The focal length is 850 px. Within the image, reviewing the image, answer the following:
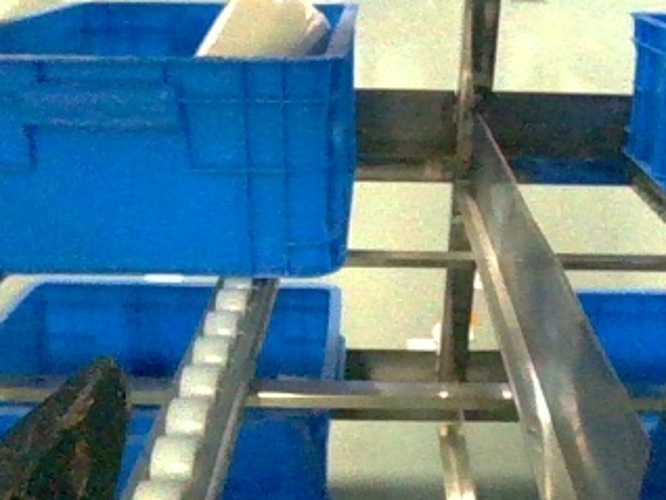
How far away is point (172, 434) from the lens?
493mm

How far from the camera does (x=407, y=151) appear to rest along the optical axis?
3.337 feet

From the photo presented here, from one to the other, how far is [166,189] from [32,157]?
9.1cm

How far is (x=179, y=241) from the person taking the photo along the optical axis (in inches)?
24.05

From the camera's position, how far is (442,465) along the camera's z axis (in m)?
1.17

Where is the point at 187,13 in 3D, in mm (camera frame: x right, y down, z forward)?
(-160, -264, 950)

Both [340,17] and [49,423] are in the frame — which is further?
[340,17]

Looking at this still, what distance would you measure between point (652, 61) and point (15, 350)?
0.84m

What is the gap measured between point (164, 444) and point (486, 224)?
423 mm

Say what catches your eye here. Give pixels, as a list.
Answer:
- steel divider (547, 348)

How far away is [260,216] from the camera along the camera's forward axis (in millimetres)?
601

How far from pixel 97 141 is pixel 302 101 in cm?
14.1

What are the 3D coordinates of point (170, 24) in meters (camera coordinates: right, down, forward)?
(-0.181, -0.256, 0.965)

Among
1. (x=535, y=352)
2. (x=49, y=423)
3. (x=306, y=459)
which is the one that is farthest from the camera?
(x=306, y=459)

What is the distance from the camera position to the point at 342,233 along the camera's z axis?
25.43 inches

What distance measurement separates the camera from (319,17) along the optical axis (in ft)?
2.87

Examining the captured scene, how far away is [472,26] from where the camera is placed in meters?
0.94

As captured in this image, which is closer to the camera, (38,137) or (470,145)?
(38,137)
